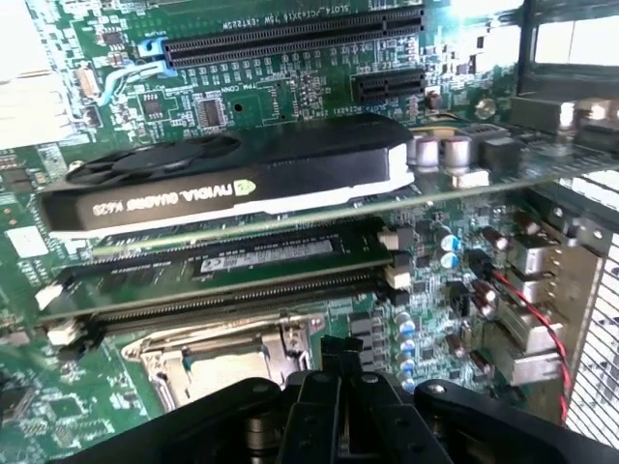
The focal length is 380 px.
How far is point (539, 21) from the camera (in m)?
0.139
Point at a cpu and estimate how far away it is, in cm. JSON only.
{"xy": [227, 371], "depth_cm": 19.4}
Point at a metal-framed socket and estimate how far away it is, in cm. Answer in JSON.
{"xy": [165, 362], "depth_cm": 19.0}
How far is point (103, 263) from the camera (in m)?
0.167
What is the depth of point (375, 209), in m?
0.091
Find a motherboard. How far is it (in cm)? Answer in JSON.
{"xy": [291, 78], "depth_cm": 14.4}
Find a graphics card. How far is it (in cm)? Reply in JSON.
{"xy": [233, 174], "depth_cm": 8.6}
